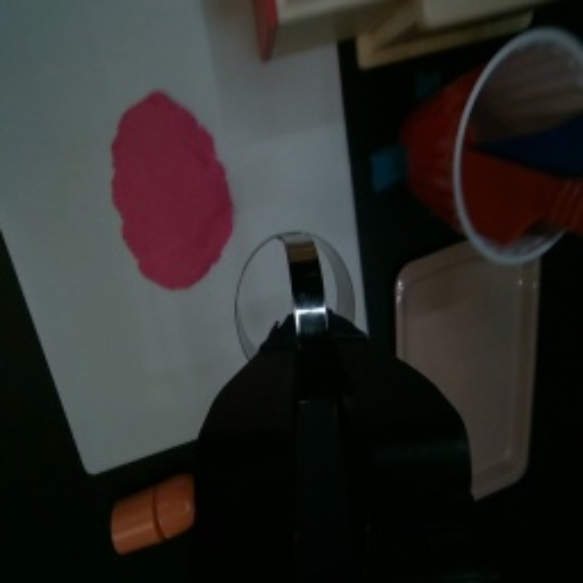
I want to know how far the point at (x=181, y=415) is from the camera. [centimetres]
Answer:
32.3 centimetres.
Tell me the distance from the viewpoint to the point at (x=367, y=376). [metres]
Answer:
0.090 metres.
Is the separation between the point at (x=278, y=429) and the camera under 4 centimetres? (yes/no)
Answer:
No.
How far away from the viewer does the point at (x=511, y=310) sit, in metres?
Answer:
0.364 metres.
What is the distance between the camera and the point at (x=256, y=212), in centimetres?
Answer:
29.9 centimetres.
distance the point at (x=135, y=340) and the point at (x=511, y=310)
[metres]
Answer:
0.365 metres.
